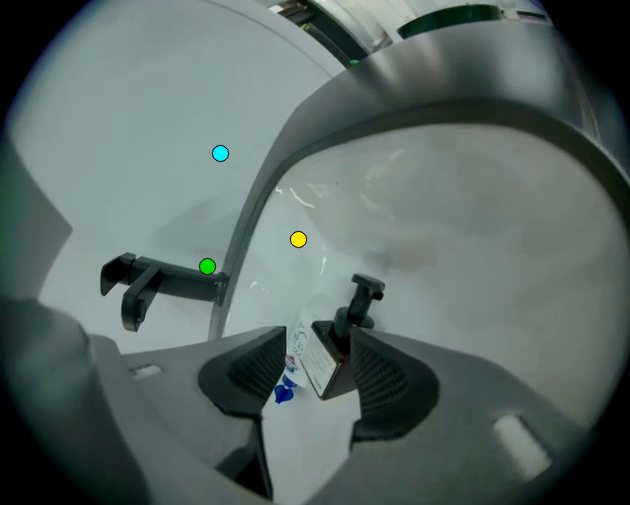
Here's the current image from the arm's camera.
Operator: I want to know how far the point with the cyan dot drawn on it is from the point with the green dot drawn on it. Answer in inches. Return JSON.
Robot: {"answer_in": 9.0}
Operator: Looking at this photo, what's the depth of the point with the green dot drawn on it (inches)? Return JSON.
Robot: {"answer_in": 10.7}
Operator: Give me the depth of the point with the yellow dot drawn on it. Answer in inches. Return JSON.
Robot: {"answer_in": 8.5}
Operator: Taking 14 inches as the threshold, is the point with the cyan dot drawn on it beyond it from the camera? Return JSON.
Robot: {"answer": false}
